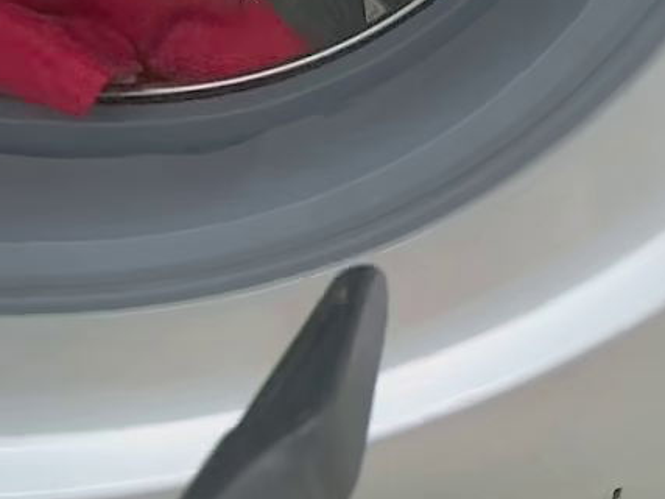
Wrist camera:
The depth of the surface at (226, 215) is 199mm.
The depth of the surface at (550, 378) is 247mm.
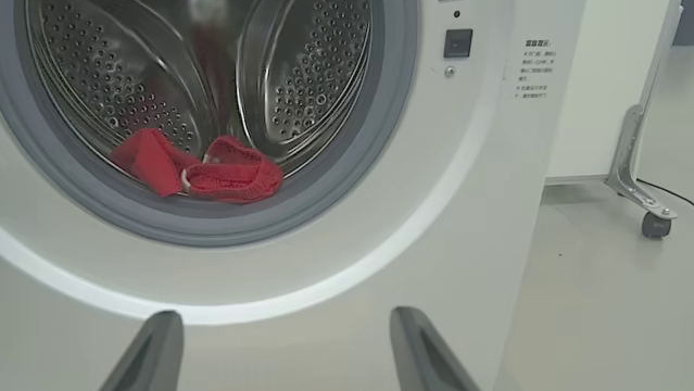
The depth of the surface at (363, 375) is 536mm.
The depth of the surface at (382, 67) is 423mm.
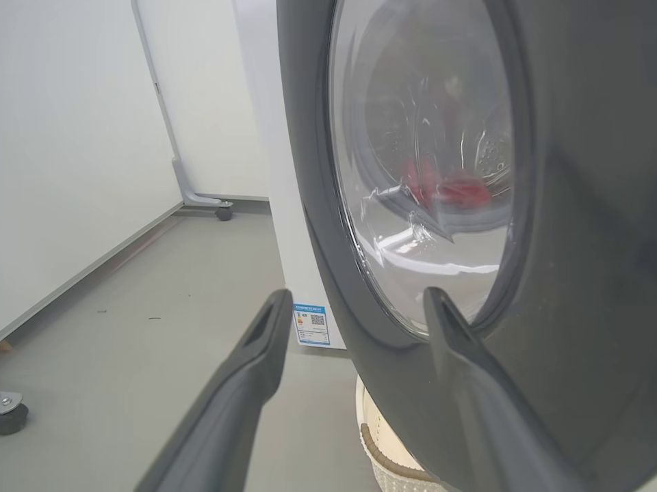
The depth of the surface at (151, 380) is 550mm.
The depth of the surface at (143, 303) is 690mm.
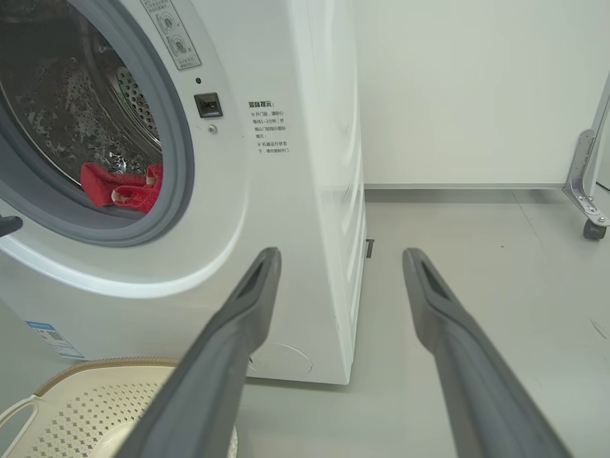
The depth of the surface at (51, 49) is 561mm.
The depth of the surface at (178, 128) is 308mm.
